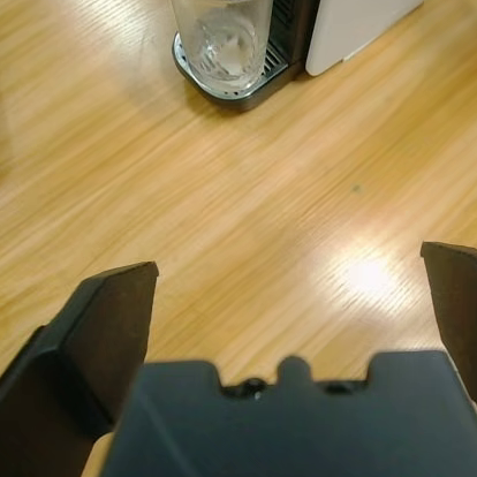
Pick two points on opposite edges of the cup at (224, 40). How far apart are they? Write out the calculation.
Real span ≈ 6.2 cm
Edge pixels: (181, 40), (266, 40)
Span in the image = 266 - 181 = 85 px
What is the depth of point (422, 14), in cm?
35.3
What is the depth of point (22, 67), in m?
0.289
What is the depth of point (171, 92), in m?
0.303
